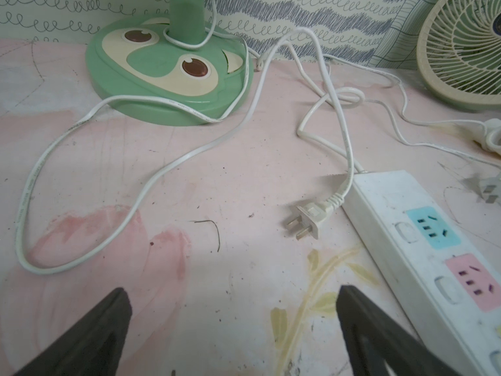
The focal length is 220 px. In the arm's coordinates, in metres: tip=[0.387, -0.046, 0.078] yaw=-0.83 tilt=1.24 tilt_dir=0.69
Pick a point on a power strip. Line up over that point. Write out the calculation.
Power strip: at (472, 320)
Spot straight below the gripper: (220, 333)
Gap right in the image: about 0.165 m
Gap up in the image: about 0.005 m
Image right, in the arm's axes = (cos(yaw), sin(yaw)) = (cos(-0.83), sin(-0.83)) = (0.675, -0.738)
Image up, in the arm's axes = (-sin(yaw), cos(yaw)) = (0.738, 0.675)
Move = gap right * image right + gap up * image up = 0.165 * (0.675, -0.738) + 0.005 * (0.738, 0.675) = (0.115, -0.118) m
Target = tip + move = (0.387, -0.046) + (0.115, -0.118) = (0.502, -0.164) m
Distance to move = sqrt(0.115^2 + (-0.118)^2) = 0.165 m
Lined up to begin with (within 0.02 m)? 0.165 >= 0.02, so no
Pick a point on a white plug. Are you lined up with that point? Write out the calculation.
White plug: at (315, 213)
Spot straight below the gripper: (220, 333)
Gap right in the image: about 0.076 m
Gap up in the image: about 0.077 m
Image right, in the arm's axes = (cos(yaw), sin(yaw)) = (cos(-0.83), sin(-0.83)) = (0.675, -0.738)
Image up, in the arm's axes = (-sin(yaw), cos(yaw)) = (0.738, 0.675)
Move = gap right * image right + gap up * image up = 0.076 * (0.675, -0.738) + 0.077 * (0.738, 0.675) = (0.108, -0.004) m
Target = tip + move = (0.387, -0.046) + (0.108, -0.004) = (0.495, -0.050) m
Distance to move = sqrt(0.108^2 + (-0.004)^2) = 0.108 m
Lined up (within 0.02 m)? 0.108 >= 0.02, so no
